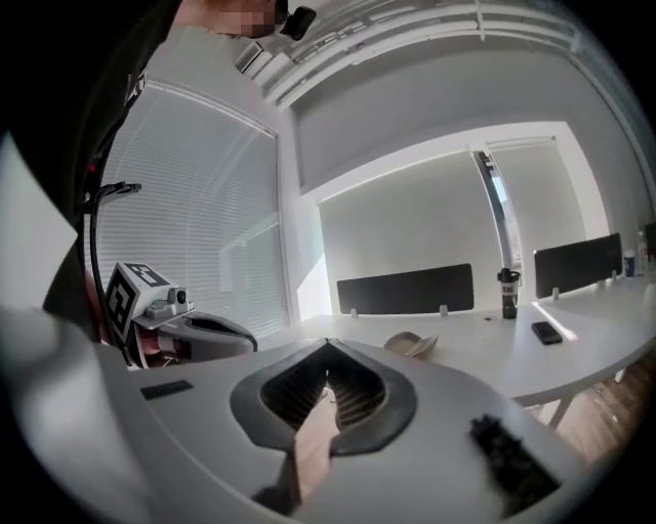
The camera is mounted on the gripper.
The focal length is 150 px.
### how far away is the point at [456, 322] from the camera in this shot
55.0 cm or so.

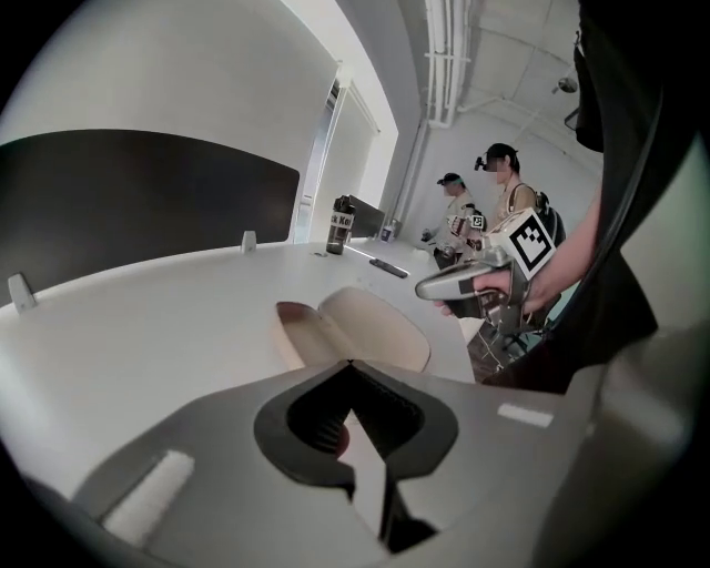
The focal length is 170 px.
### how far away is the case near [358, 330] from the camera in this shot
22.0 cm or so.

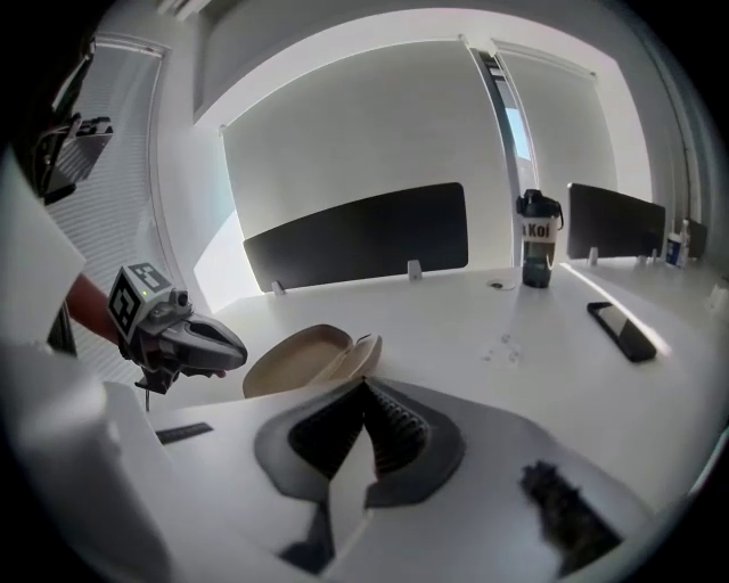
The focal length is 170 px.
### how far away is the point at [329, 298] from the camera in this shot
50.0 cm or so.

